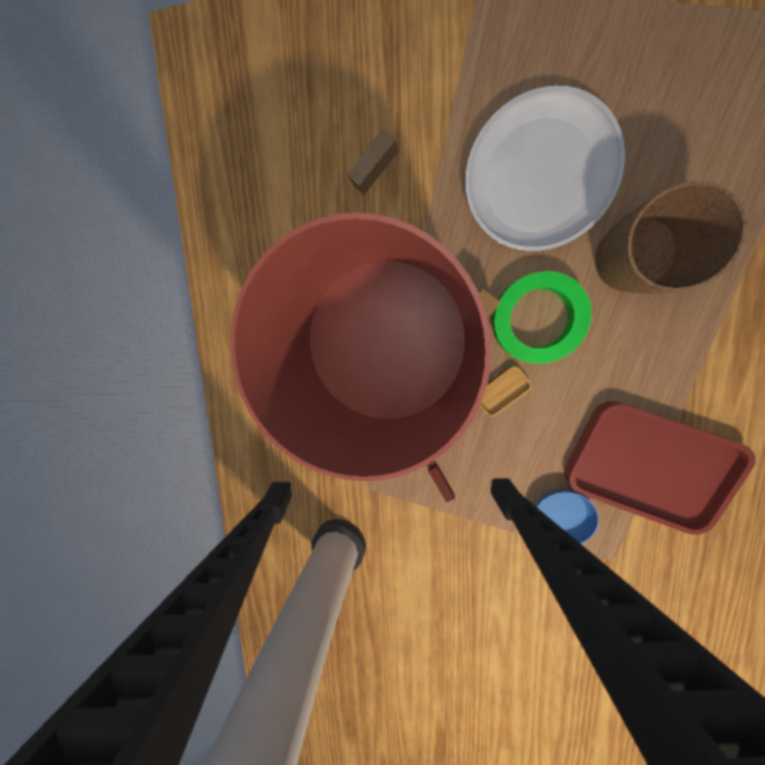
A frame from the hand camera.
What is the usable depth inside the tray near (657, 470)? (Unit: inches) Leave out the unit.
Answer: 0.6
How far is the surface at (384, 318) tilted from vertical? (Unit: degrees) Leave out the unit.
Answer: 90
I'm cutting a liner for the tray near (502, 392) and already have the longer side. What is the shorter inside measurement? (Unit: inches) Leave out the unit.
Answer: 1.4
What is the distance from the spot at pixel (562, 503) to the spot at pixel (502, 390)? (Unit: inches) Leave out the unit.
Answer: 7.4
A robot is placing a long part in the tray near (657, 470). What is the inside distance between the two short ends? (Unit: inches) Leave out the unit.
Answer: 6.9
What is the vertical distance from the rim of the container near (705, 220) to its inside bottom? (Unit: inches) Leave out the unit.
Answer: 3.2
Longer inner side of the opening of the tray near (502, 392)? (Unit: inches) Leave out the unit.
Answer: 2.6
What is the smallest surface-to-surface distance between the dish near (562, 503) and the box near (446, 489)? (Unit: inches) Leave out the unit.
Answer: 4.3
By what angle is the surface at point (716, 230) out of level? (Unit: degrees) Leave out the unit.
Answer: 88
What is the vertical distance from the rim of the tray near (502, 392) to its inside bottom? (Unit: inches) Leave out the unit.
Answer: 0.3
